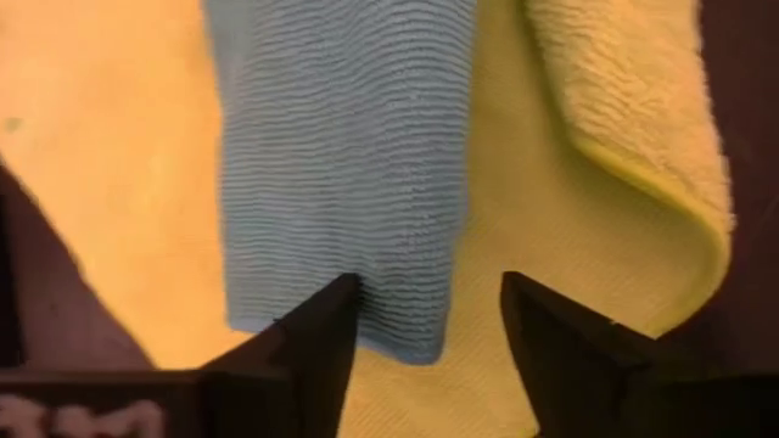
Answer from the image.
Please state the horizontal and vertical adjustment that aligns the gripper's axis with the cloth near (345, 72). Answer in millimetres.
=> Shift 23 millimetres left and 56 millimetres up.
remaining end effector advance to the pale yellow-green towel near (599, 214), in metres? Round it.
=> Looks like 0.01 metres.
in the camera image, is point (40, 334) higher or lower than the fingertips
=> Point (40, 334) is lower in the camera image.
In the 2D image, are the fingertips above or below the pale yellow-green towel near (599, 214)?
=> In the 2D image, the fingertips are below the pale yellow-green towel near (599, 214).
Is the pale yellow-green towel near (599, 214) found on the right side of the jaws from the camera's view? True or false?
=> True.
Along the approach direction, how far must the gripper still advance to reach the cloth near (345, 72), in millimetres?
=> Around 17 millimetres to go.
